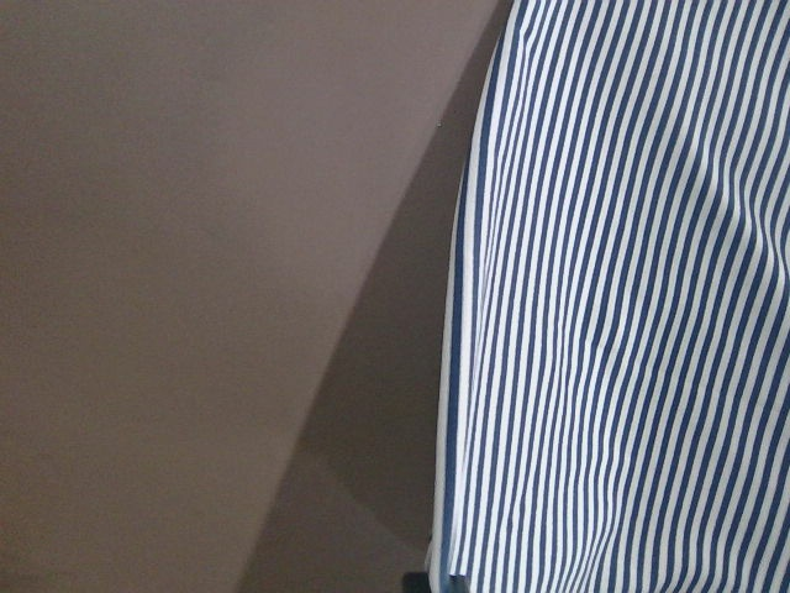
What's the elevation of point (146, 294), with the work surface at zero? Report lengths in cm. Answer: 0.0 centimetres
